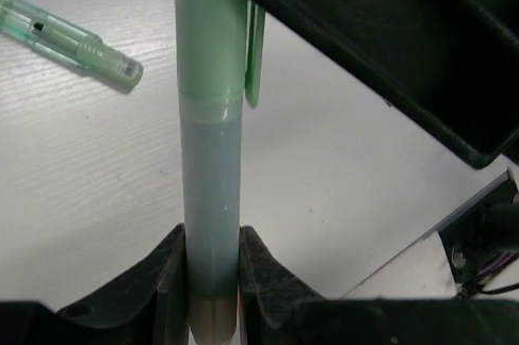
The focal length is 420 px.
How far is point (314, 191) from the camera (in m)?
0.412
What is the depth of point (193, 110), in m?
0.094
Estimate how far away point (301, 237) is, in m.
0.398
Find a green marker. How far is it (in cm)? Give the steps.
Pixel: (61, 40)
Edges: (47, 56), (64, 20)
Apparent span = √((64 - 47)² + (56 - 20)²) = 40 px
Actual span ≈ 2.8 cm
Distance = focal length · actual span / apparent span = 420 · 2.8 / 40 = 29.4 cm
